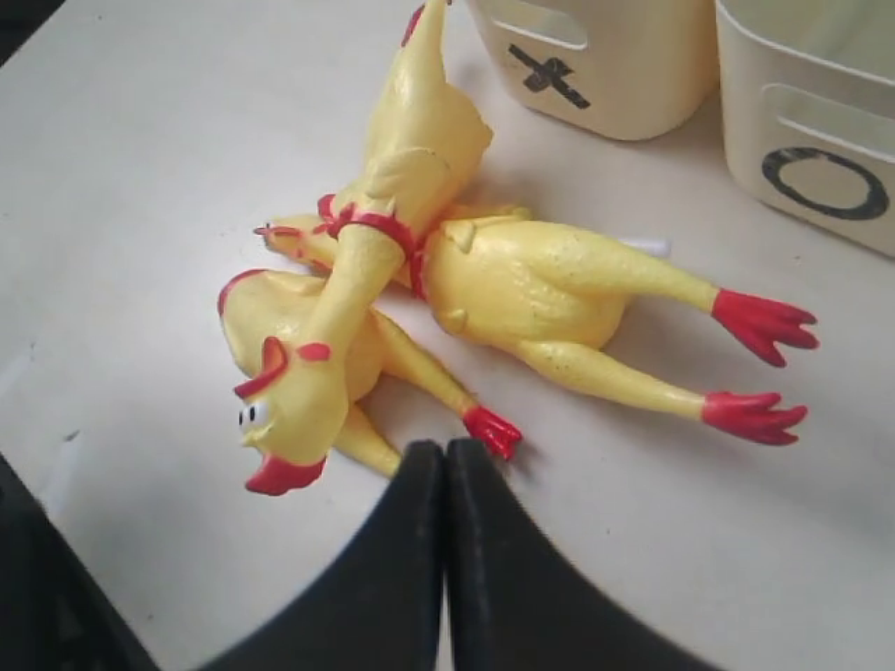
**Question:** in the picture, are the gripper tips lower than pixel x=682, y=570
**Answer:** no

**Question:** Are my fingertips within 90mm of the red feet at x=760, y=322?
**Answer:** no

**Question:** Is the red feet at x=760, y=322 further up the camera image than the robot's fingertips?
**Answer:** yes

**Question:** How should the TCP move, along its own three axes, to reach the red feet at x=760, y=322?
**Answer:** 140mm to the right, 41mm down, 178mm forward

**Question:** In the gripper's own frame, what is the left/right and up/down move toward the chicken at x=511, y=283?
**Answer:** 40mm to the right, 48mm down

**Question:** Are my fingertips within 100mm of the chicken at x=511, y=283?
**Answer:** no

